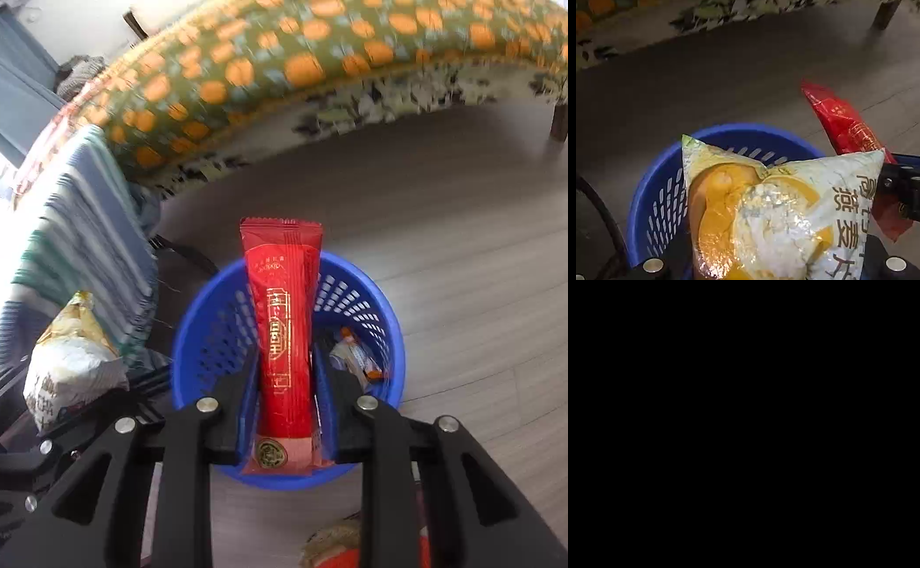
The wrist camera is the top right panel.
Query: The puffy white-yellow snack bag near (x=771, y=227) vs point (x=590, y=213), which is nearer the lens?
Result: puffy white-yellow snack bag near (x=771, y=227)
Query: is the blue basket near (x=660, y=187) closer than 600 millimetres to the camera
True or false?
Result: true
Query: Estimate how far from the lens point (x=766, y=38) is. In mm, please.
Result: 815
